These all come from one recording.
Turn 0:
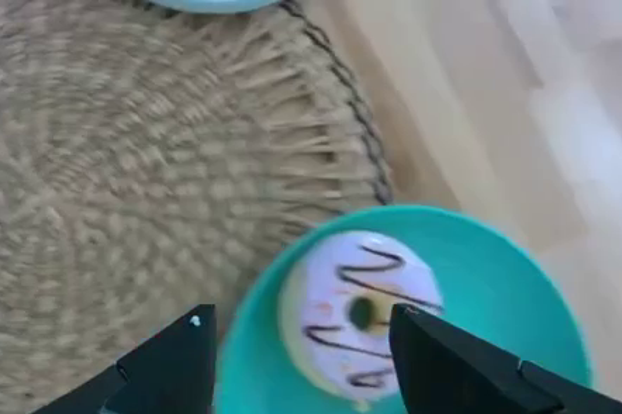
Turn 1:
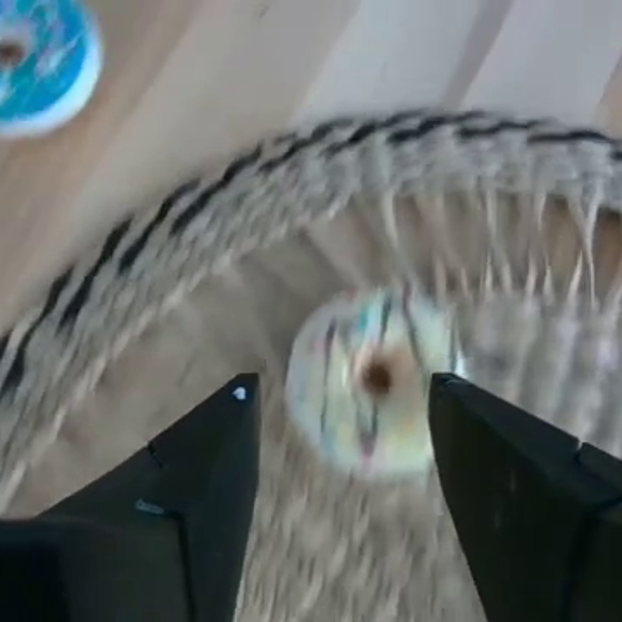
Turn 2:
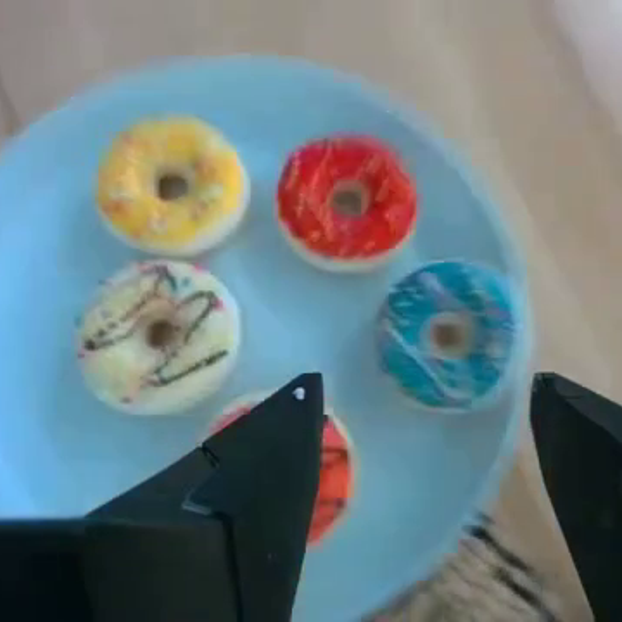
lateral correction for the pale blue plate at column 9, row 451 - left
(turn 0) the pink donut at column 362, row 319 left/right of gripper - right
